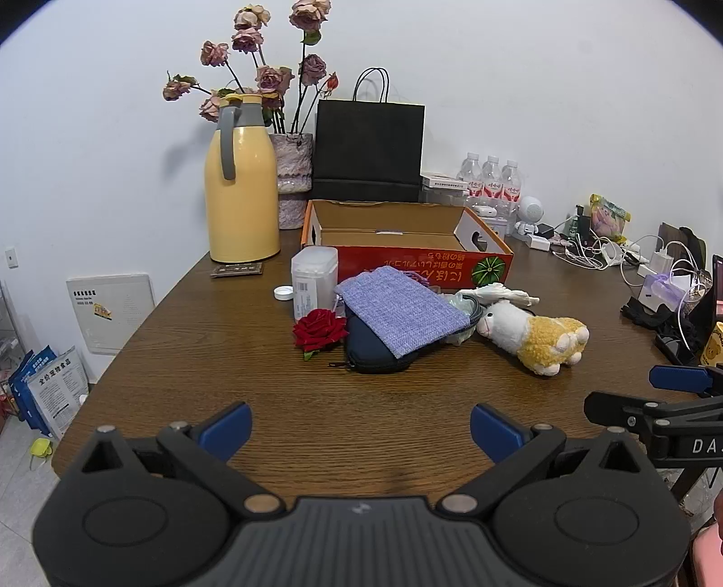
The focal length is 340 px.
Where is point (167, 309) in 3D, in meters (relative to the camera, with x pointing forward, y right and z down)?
(0.425, -0.280, -0.024)

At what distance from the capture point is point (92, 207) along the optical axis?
0.789m

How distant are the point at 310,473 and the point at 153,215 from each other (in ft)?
3.166

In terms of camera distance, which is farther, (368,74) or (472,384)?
(368,74)

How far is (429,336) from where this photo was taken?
32.6 centimetres

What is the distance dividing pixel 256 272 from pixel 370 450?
387mm

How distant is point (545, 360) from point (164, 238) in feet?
3.372

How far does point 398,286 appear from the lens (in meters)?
0.392

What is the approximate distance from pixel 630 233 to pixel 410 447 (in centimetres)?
126.1

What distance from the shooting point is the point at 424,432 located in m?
0.268

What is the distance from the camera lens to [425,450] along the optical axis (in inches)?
9.93

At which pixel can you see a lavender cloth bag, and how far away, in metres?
(400, 312), 0.356 metres

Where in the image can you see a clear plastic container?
(313, 282)

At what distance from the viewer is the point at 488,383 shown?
325mm

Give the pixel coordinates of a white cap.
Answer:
(284, 292)

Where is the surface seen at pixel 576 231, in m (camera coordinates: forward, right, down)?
(0.876, 0.680, -0.303)

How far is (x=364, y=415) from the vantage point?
283 mm

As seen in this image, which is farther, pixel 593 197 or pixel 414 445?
pixel 593 197

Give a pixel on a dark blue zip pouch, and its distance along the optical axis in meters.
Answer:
(375, 352), 0.320 meters

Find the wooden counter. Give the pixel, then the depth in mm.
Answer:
[181,343], 356 mm

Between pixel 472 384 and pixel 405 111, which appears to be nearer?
pixel 472 384

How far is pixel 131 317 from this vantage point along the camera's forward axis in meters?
0.993
